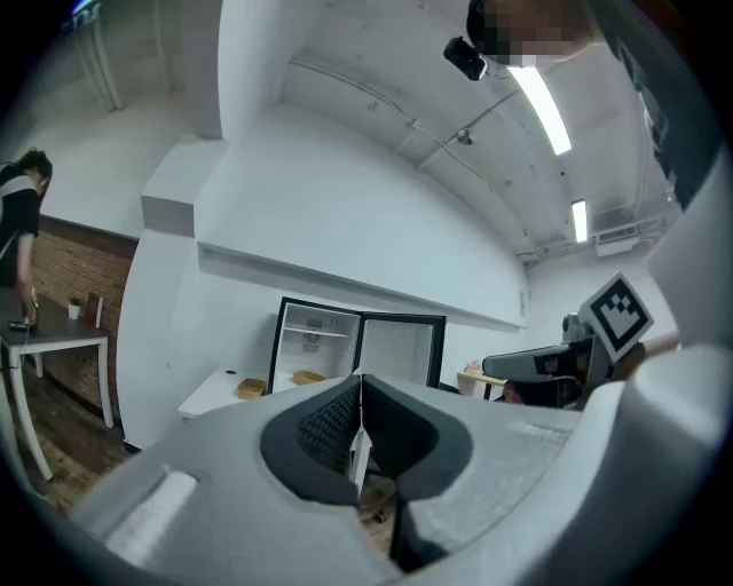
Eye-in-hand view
> What's the range from the camera to the spot at (521,230)?
A: 2.55 m
B: 4.35 m
C: 1.49 m
D: 7.43 m
A: 2.55 m
> From this vantage point, how far off is the spot at (432,224)?
A: 3.62 m
B: 1.75 m
B: 1.75 m
> Say which is nearer to the lens: the spot at (360,177) or the spot at (318,416).
A: the spot at (360,177)
B: the spot at (318,416)
B: the spot at (318,416)
> Find how much deeper the spot at (481,208) is than the spot at (209,238) in this image.
A: 3.16 m
B: 1.53 m
C: 0.74 m
B: 1.53 m
> How far off is the spot at (395,305) from whoever took this picture?
A: 1.54 m
B: 0.77 m
A: 1.54 m
